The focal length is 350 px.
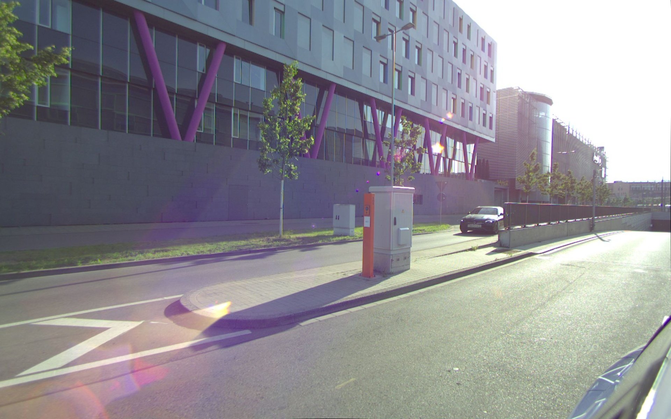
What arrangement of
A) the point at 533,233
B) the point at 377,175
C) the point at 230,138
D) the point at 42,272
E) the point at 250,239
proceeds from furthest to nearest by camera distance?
1. the point at 377,175
2. the point at 230,138
3. the point at 533,233
4. the point at 250,239
5. the point at 42,272

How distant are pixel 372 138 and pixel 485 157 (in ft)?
125

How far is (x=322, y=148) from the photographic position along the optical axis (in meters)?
31.7

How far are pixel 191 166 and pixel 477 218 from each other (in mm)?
17218

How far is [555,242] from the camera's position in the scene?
14.9 m

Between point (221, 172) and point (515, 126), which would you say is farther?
point (515, 126)

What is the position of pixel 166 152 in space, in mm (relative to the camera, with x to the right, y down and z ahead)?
(-9894, -3076, 20864)

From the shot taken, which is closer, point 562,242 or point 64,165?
point 562,242

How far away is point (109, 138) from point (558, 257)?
69.6 feet

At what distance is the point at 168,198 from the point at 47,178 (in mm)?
5783

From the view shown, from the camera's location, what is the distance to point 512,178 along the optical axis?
67.1 m

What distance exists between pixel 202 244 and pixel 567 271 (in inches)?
426

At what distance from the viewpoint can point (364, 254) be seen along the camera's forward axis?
6.91 metres

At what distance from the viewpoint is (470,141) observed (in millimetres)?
56353

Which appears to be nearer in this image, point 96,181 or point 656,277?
point 656,277

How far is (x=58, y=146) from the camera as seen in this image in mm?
17211

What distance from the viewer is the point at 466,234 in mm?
17257

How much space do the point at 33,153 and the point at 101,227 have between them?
4566mm

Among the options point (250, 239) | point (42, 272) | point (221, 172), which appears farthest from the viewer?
point (221, 172)

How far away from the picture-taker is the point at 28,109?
17.1 metres

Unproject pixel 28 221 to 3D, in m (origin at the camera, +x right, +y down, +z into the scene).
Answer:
(-14.36, 0.74, 16.47)

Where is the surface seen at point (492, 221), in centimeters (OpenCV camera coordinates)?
(832, 82, 1792)

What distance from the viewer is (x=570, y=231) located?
65.7 feet
